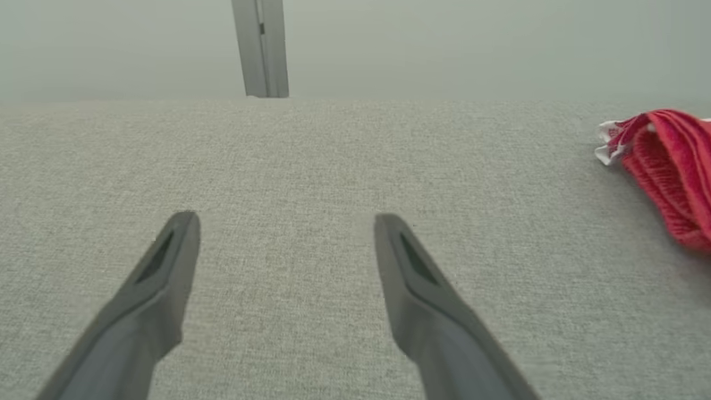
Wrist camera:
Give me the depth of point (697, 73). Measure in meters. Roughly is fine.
approx. 0.72 meters

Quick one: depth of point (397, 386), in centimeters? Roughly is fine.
approx. 19 centimeters

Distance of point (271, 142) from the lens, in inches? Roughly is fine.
approx. 13 inches

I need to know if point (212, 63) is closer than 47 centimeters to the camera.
no

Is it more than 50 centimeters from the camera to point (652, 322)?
no

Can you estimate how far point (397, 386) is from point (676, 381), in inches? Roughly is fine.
approx. 4 inches

